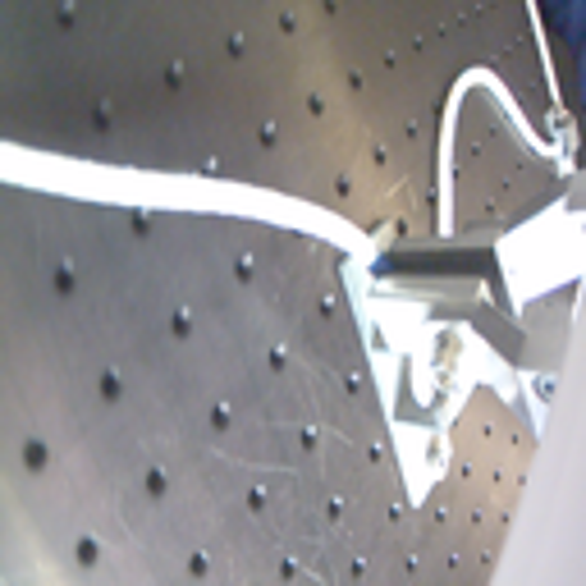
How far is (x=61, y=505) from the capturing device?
11.3 centimetres

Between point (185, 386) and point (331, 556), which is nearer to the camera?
point (185, 386)

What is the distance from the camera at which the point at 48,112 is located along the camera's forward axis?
11.4cm

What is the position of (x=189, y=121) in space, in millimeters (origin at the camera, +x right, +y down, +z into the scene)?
(-30, -39, 140)

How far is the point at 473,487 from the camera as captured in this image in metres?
0.23

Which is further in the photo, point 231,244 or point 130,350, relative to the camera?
point 231,244

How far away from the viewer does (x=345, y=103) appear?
181mm

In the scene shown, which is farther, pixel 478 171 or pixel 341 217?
pixel 478 171

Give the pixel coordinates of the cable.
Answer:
(162,189)

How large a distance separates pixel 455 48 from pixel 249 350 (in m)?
0.17

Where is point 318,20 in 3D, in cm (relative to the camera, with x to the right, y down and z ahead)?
(1.1, -7.8, 17.4)

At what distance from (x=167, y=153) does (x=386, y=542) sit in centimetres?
14.3

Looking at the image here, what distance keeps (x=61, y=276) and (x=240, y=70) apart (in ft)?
0.25

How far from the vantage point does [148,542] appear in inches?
5.01

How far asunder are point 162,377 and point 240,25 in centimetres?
9.0

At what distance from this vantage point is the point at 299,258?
0.16 m

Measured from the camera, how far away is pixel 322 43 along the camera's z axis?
17.4 cm

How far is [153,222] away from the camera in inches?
5.22
